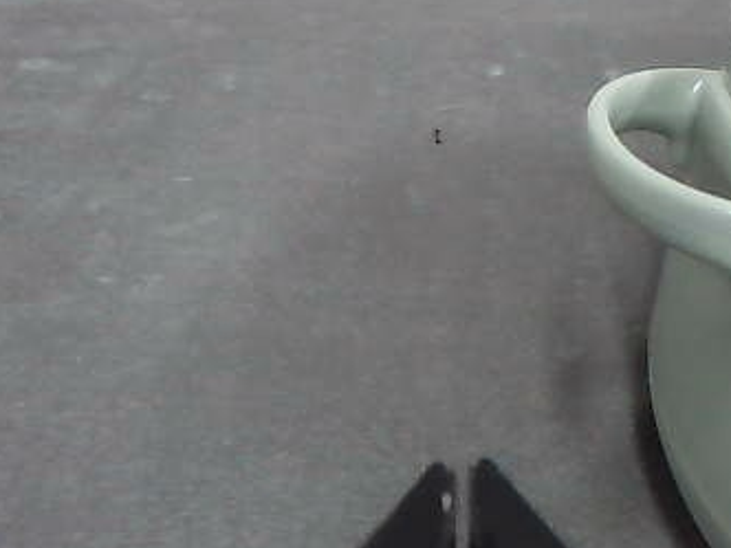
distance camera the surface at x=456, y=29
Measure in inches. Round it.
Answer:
Close to 24 in.
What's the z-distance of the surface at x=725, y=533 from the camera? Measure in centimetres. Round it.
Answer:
Its depth is about 23 cm.
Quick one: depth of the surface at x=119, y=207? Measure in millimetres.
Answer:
Close to 423 mm.
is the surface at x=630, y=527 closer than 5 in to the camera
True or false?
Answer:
false
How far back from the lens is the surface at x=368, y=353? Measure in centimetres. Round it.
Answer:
It's about 34 cm away.
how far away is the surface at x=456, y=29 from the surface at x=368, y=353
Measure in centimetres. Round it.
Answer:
That's roughly 31 cm.
